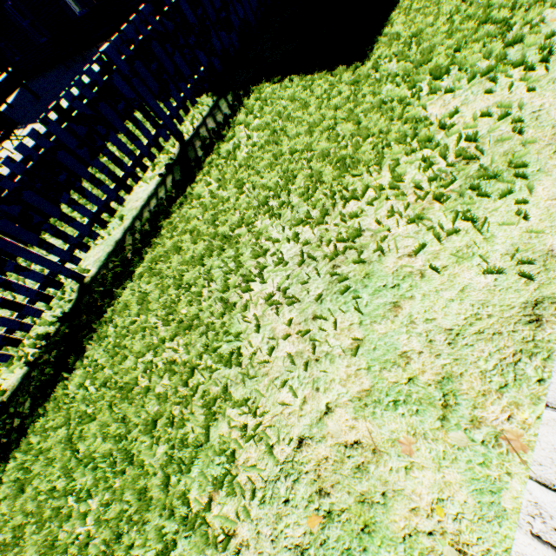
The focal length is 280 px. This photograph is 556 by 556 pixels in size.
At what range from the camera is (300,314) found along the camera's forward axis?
2236 mm

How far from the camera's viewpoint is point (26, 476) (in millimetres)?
2629

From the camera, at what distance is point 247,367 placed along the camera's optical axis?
2.19m

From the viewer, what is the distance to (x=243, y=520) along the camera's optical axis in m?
1.76

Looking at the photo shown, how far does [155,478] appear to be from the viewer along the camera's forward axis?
2.10m

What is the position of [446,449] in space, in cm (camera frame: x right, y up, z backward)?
(91, -93, -150)

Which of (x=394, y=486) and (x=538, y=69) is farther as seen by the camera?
(x=538, y=69)

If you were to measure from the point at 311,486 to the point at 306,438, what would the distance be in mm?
252

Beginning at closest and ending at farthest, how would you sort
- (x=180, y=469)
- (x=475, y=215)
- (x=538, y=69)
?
(x=475, y=215)
(x=180, y=469)
(x=538, y=69)

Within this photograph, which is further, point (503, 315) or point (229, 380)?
point (229, 380)

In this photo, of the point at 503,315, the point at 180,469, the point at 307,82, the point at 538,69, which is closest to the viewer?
the point at 503,315

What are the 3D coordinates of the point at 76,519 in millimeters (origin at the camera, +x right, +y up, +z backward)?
(-1598, -1907, -2199)

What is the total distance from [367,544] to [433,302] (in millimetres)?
1414

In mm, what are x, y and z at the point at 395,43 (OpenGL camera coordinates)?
(1351, 2696, -3189)

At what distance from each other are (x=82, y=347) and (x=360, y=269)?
127 inches

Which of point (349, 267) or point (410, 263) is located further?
point (349, 267)

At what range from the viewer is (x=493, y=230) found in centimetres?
189

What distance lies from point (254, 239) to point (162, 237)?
137cm

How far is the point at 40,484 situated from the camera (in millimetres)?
2541

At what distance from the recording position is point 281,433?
1.90 meters

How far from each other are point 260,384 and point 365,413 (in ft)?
2.56

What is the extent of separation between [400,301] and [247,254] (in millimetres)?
1413

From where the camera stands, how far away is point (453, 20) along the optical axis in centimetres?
294
